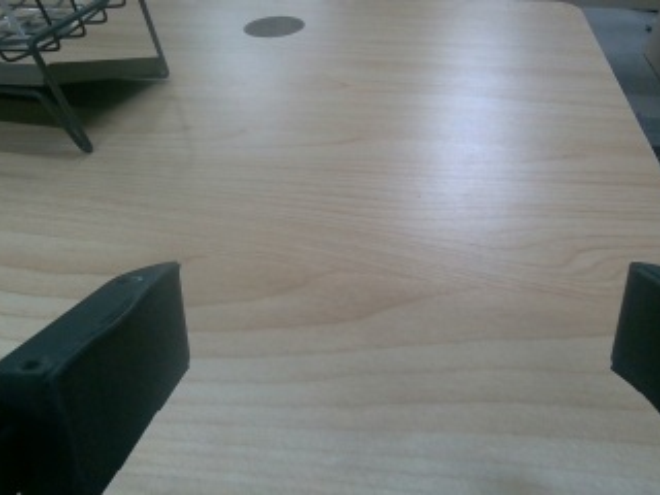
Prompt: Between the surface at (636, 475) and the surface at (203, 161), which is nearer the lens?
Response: surface at (636, 475)

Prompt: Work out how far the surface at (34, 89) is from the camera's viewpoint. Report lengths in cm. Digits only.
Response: 22.9

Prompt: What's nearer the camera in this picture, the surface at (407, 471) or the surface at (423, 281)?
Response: surface at (407, 471)

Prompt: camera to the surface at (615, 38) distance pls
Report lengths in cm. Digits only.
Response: 185.6

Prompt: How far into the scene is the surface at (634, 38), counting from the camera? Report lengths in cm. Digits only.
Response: 184.4

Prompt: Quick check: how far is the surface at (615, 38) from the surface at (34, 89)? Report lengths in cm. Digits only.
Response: 229.8

